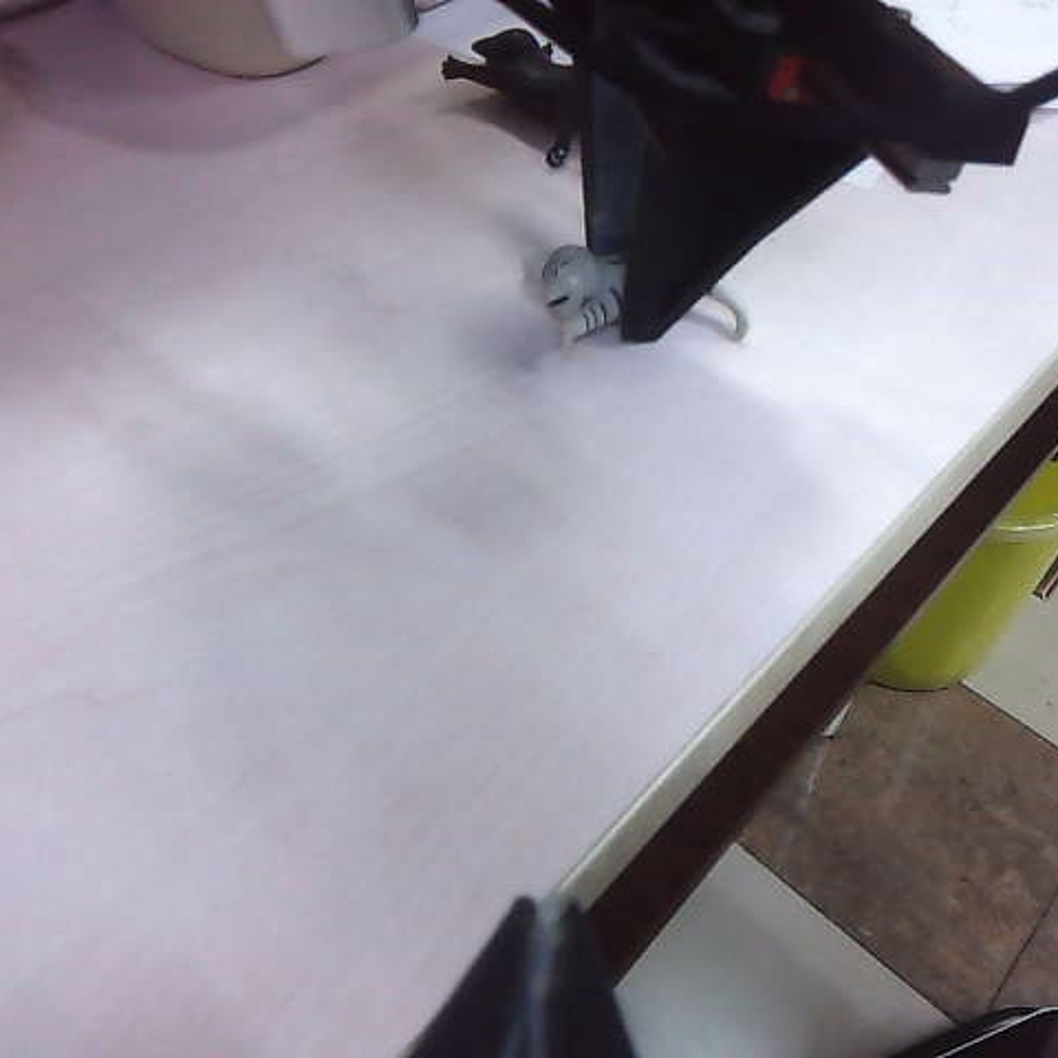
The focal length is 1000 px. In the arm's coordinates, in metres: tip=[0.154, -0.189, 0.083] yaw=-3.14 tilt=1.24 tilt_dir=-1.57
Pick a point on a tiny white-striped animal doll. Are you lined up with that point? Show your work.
Tiny white-striped animal doll: pixel (576, 278)
Going straight down, the gripper lands: below the image
Gap right in the image ≈ -0.010 m
Gap up in the image ≈ 0.177 m
Image right, in the arm's axes = (cos(yaw), sin(yaw)) = (cos(-3.14), sin(-3.14)) = (-1.000, -0.002)
Image up, in the arm's axes = (-sin(yaw), cos(yaw)) = (0.002, -1.000)
Move = gap right × image right + gap up × image up = -0.010 × (-1.000, -0.002) + 0.177 × (0.002, -1.000) = (0.010, -0.177) m
New position = tip + move = (0.154, -0.189) + (0.010, -0.177) = (0.164, -0.366) m
Distance to move = √(0.010² + (-0.177)²) = 0.177 m
Lined up (within 0.02 m)? 0.177 ≥ 0.02, so no
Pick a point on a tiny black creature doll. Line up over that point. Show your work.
Tiny black creature doll: pixel (503, 67)
Going straight down, the gripper lands: below the image
Gap right in the image ≈ -0.040 m
Gap up in the image ≈ 0.284 m
Image right, in the arm's axes = (cos(yaw), sin(yaw)) = (cos(-3.14), sin(-3.14)) = (-1.000, -0.002)
Image up, in the arm's axes = (-sin(yaw), cos(yaw)) = (0.002, -1.000)
Move = gap right × image right + gap up × image up = -0.040 × (-1.000, -0.002) + 0.284 × (0.002, -1.000) = (0.041, -0.284) m
New position = tip + move = (0.154, -0.189) + (0.041, -0.284) = (0.195, -0.473) m
Distance to move = √(0.041² + (-0.284)²) = 0.287 m
Lined up to begin with (within 0.02 m)? 0.287 ≥ 0.02, so no
